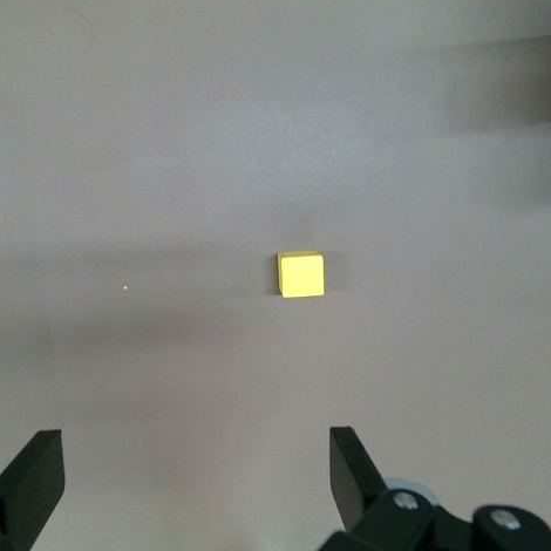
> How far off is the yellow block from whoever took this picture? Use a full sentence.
Seen from the camera, the yellow block lies at a depth of 54.4 cm.
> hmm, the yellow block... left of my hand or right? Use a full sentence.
To reach the yellow block, the hand has to go right.
